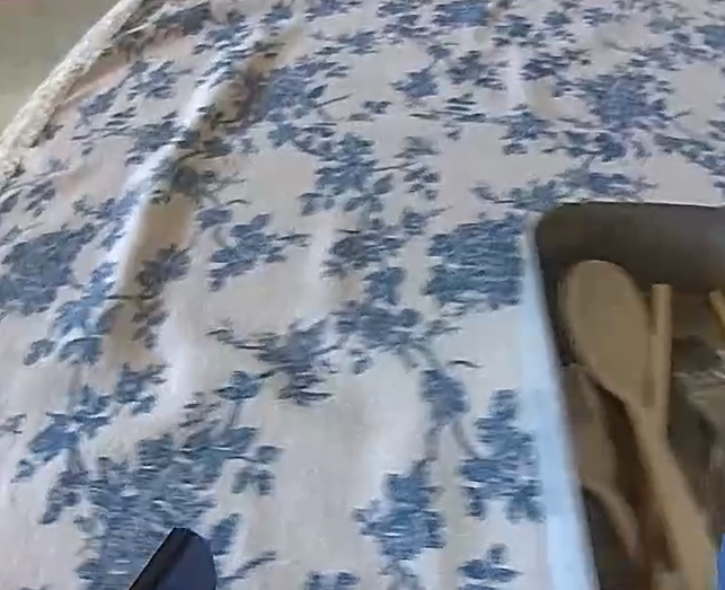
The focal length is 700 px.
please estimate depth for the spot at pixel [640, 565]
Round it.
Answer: 21 centimeters.
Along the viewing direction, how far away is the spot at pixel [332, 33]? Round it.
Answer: 52 centimeters.
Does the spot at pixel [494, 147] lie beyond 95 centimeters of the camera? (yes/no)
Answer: No.
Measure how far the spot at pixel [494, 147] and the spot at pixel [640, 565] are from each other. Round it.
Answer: 26 centimeters.
